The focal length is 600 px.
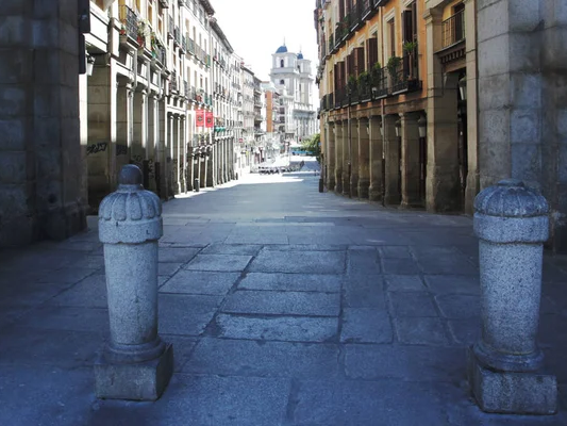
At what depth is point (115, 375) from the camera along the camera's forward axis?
11.7 feet

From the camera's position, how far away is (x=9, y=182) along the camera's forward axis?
8818 millimetres

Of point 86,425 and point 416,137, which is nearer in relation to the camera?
point 86,425

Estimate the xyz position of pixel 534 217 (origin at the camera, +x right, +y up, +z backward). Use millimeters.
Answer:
(1359, -26, -3292)

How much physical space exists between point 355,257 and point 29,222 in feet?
15.9

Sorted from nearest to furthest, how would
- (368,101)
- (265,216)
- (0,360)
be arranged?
(0,360) < (265,216) < (368,101)

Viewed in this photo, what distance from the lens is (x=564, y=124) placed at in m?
7.68

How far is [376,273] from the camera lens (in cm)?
677

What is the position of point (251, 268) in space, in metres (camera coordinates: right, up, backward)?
(-0.37, -0.66, -7.06)

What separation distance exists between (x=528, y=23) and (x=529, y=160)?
5.86 ft

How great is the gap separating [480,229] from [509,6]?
5.68 meters

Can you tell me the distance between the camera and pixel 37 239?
29.6 feet

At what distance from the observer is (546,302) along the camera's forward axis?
5.50 metres

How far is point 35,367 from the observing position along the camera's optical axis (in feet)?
13.3

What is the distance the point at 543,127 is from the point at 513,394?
5519mm

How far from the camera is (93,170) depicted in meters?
17.6

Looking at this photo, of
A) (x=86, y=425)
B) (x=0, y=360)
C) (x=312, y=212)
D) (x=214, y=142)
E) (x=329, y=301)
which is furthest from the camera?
(x=214, y=142)

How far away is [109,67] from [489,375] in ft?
52.8

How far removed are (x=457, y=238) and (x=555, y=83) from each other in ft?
8.51

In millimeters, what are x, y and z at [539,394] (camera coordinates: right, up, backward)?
(1412, -999, -3350)

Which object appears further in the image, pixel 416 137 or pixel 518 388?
pixel 416 137

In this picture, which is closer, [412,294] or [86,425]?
[86,425]

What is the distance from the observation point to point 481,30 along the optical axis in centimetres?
879
